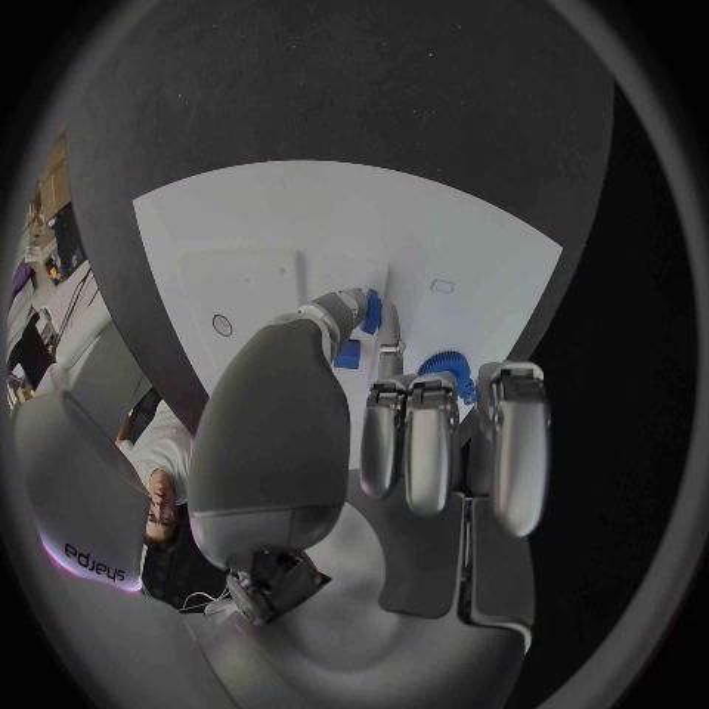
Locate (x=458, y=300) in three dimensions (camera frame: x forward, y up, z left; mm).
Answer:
(157, 39, -90)

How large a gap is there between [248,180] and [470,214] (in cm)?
15.9

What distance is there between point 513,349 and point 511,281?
0.08 m

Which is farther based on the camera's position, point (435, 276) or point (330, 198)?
point (435, 276)

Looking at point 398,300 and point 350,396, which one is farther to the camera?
point 350,396

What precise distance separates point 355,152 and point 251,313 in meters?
0.13

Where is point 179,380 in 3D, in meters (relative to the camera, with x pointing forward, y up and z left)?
(0.239, -0.031, 0.275)

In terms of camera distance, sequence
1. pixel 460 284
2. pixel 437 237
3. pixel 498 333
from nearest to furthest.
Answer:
pixel 437 237, pixel 460 284, pixel 498 333

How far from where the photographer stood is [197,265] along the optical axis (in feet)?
0.43

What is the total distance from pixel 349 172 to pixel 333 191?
0.01 metres

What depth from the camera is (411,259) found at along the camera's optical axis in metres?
0.14

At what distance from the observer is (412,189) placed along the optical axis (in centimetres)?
11.2

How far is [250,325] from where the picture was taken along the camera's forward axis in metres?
0.17

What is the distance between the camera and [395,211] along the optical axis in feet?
0.40

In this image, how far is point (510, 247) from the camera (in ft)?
0.41

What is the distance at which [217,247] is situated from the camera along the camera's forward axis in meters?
0.13

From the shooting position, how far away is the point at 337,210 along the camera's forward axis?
120 mm

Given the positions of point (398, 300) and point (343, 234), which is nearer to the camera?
point (343, 234)

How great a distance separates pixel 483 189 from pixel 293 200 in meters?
0.14

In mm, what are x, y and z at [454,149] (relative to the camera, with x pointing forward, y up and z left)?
(95, 110, -66)

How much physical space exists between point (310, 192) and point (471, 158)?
11.3 centimetres

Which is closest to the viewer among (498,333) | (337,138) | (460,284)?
(337,138)

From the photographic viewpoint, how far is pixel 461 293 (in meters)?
0.15
